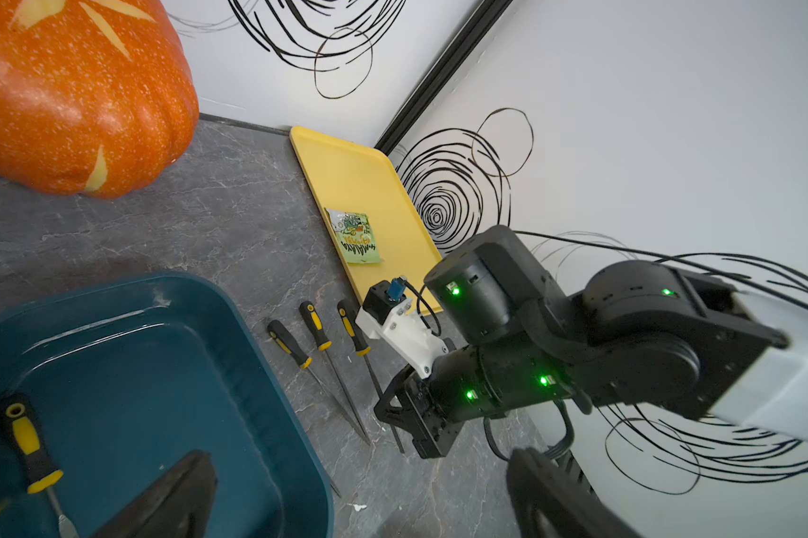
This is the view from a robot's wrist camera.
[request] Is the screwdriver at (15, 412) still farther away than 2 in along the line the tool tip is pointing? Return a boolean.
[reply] true
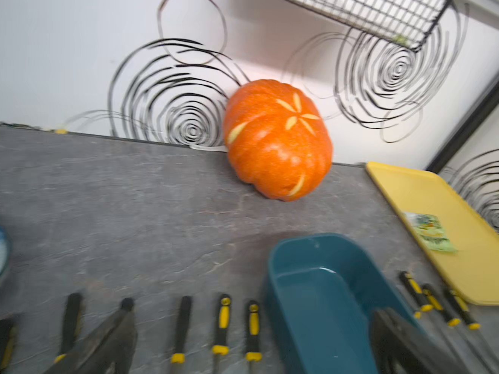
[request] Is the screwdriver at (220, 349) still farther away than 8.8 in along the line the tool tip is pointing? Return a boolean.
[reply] false
